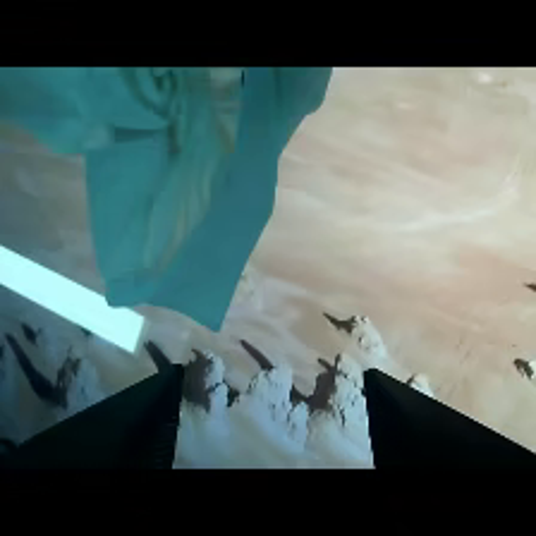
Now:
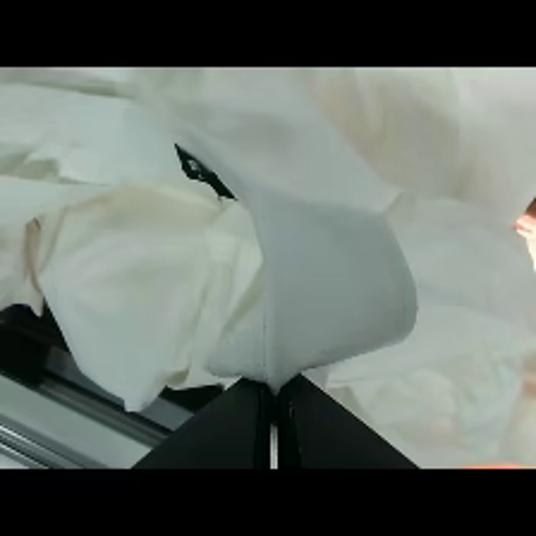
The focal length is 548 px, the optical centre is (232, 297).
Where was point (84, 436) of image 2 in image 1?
out of view
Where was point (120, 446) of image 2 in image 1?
out of view
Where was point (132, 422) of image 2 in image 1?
out of view
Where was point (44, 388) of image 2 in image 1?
out of view
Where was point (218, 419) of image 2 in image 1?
on the gripper
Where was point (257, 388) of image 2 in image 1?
on the gripper
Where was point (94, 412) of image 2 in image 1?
out of view
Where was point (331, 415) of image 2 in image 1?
on the gripper
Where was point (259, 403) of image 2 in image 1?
on the gripper
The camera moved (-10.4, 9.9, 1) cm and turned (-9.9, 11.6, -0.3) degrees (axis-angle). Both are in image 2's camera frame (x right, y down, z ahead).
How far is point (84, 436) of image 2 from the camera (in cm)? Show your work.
In image 1: out of view, so can't triangulate
Depth by eye ≈ 51.9 cm
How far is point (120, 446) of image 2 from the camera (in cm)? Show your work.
In image 1: out of view, so can't triangulate
Depth by eye ≈ 51.5 cm
